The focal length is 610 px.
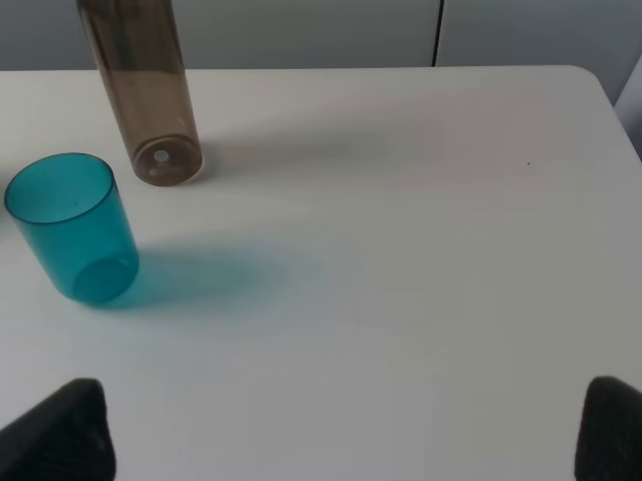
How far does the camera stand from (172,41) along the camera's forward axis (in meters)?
0.45

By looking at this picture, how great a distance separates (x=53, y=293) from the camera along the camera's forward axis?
45.1 cm

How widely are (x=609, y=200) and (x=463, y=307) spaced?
176mm

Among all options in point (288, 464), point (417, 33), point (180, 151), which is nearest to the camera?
point (288, 464)

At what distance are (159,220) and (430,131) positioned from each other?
0.858 ft

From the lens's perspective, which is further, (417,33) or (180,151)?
(417,33)

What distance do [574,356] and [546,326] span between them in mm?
27

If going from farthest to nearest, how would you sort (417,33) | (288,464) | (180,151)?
(417,33), (180,151), (288,464)

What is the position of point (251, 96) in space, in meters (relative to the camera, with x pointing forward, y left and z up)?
(0.608, 0.072, 0.145)

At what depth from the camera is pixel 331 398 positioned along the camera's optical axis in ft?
1.31

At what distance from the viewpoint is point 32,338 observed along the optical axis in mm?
427

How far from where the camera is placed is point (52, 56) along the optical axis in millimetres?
784

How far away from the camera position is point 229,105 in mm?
598

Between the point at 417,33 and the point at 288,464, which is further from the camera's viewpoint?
the point at 417,33

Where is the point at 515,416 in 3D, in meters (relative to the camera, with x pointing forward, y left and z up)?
(0.394, -0.122, -0.112)

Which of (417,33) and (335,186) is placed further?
(417,33)

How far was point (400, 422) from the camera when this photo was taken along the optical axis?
39.0 centimetres

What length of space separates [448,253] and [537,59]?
1.277 ft

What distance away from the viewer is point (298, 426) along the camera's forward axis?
0.39 m

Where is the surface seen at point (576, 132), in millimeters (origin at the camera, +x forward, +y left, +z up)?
(578, -237, 103)

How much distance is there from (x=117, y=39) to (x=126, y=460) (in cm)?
27.8

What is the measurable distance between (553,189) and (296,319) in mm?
255

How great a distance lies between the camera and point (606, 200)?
52.0cm
